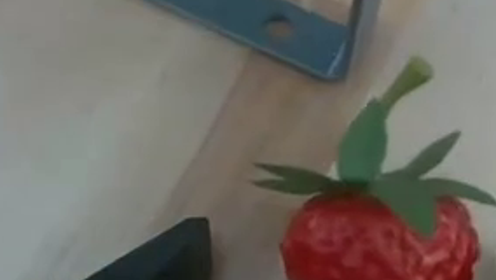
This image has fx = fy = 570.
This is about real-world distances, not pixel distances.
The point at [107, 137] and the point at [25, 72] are 26 mm apart.
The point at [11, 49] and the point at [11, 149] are 25 mm apart.
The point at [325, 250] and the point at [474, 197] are 40 mm apart.
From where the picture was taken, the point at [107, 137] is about 125 mm away.
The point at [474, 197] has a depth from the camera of 114 mm.
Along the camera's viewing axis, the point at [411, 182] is 101 mm out.
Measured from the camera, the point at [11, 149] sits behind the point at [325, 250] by 32 mm.
